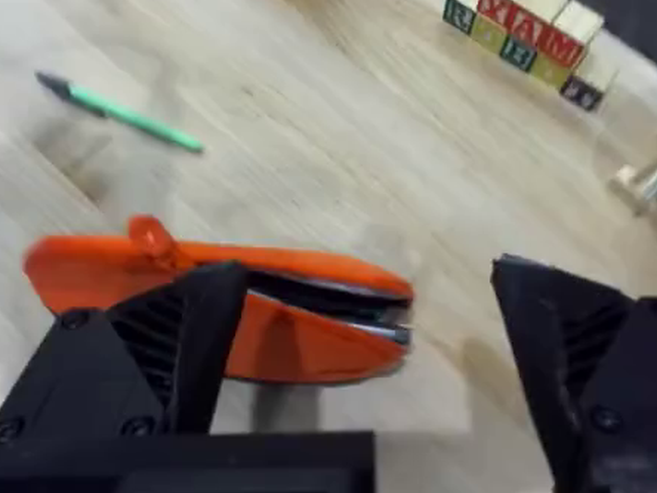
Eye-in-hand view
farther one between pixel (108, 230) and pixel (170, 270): Pixel (108, 230)
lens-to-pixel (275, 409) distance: 36.4 centimeters
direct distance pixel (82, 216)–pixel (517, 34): 36.1 centimeters
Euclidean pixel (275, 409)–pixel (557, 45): 33.7 centimeters
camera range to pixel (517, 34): 41.9 centimeters
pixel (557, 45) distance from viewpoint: 40.0 centimeters
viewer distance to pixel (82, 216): 40.8 centimeters
